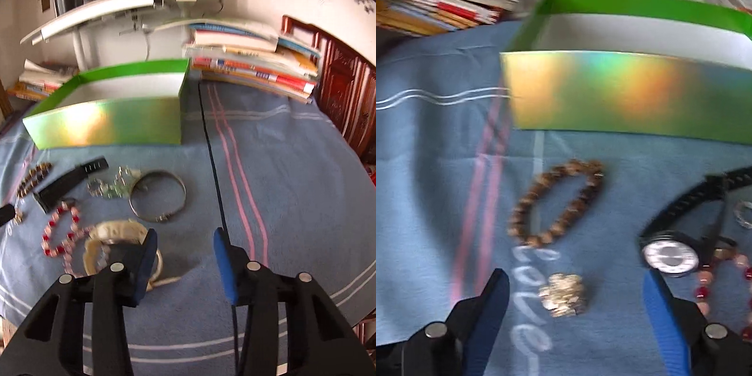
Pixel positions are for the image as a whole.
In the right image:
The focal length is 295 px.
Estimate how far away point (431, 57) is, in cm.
35.2
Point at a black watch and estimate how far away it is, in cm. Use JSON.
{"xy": [675, 250], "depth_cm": 14.5}
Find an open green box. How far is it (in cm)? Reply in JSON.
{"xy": [651, 96], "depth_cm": 20.2}
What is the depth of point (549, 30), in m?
0.311
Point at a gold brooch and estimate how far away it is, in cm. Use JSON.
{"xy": [564, 295], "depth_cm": 14.7}
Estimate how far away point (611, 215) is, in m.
0.188
